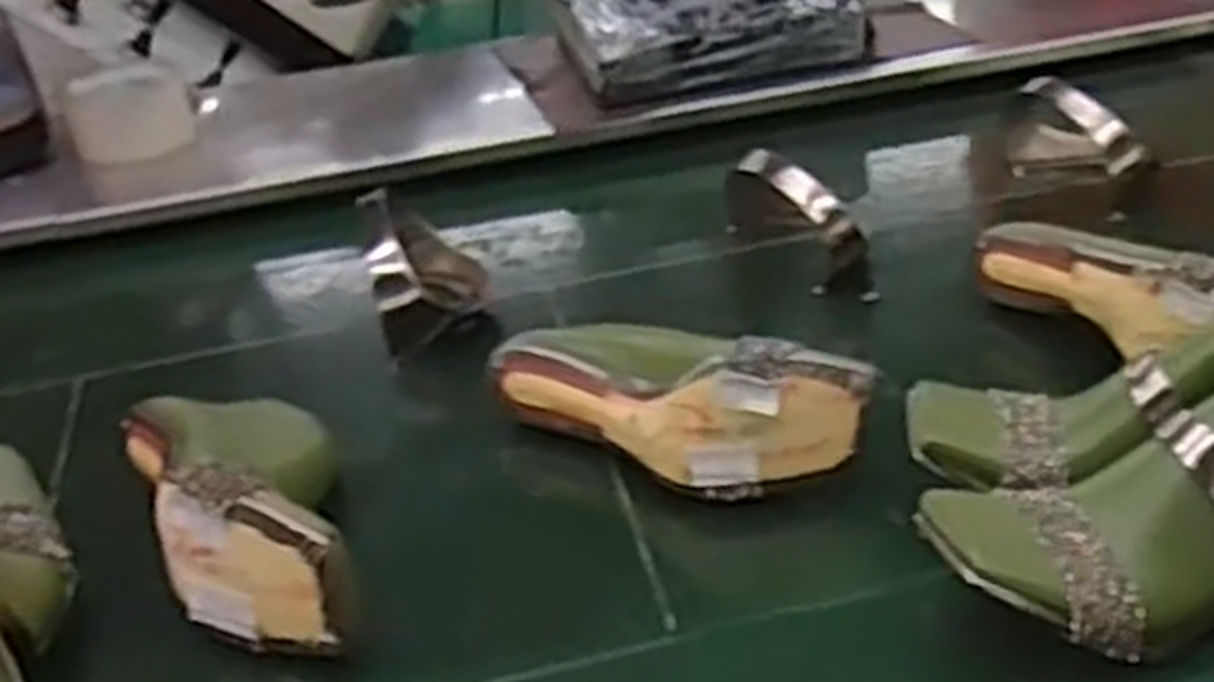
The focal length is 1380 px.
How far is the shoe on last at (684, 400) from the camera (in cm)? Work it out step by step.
Edges: (489, 375), (863, 413)
Real size ~ 20.8 cm
Apparent size = sqrt((863 - 489)**2 + (413 - 375)**2) = 376 px
Depth = focal length * real size / apparent size = 1380 * 20.8 / 376 = 76.3 cm
